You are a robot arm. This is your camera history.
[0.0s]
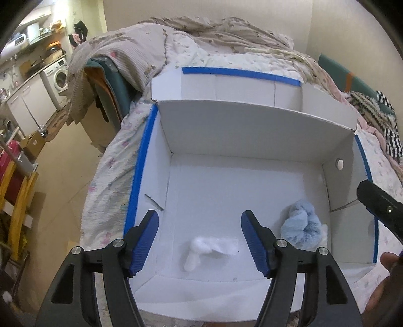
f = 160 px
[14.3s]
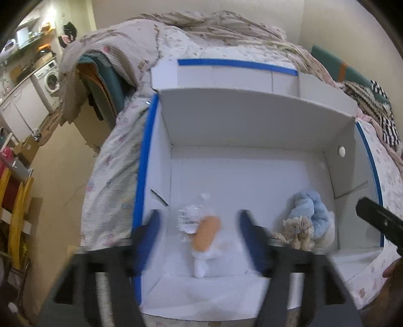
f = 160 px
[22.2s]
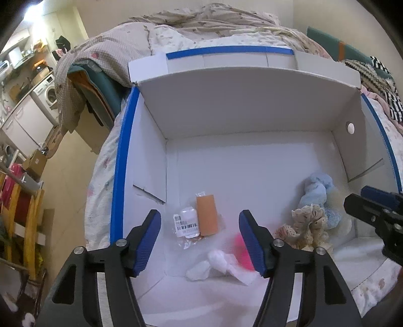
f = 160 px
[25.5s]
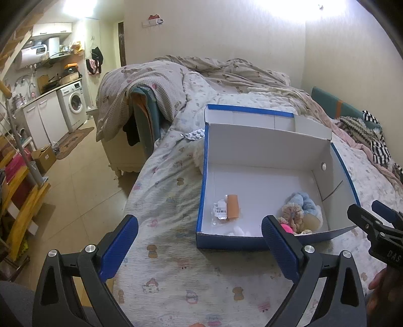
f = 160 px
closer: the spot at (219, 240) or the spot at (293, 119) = The spot at (219, 240).
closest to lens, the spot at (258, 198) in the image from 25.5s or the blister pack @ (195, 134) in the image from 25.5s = The spot at (258, 198) in the image from 25.5s.
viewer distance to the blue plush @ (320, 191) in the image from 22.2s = 0.151 meters.
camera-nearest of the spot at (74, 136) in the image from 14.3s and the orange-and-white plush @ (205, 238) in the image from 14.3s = The orange-and-white plush @ (205, 238) in the image from 14.3s.
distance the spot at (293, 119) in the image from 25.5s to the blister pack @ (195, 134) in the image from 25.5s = 0.397 meters.
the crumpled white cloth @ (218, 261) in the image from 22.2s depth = 0.164 meters.
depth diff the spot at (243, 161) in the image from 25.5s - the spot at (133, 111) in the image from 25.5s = -0.162 meters.
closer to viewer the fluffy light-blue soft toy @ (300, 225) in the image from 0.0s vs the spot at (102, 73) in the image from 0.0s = The fluffy light-blue soft toy @ (300, 225) in the image from 0.0s.
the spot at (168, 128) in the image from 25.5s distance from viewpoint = 0.633 meters.
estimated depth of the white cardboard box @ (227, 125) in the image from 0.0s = 0.206 meters.
